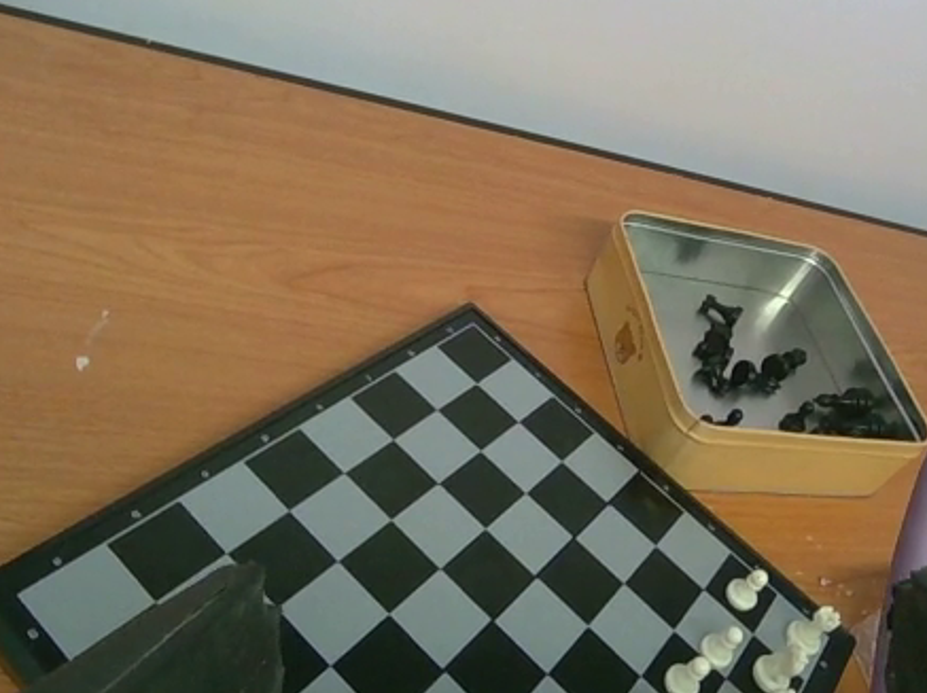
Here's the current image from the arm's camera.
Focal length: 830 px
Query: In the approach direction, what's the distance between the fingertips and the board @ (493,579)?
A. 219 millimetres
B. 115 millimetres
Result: A
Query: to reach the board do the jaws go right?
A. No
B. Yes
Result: A
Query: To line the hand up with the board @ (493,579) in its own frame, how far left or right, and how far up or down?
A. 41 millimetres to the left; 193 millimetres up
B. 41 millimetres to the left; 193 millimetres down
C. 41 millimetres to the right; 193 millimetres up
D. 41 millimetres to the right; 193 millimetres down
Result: B
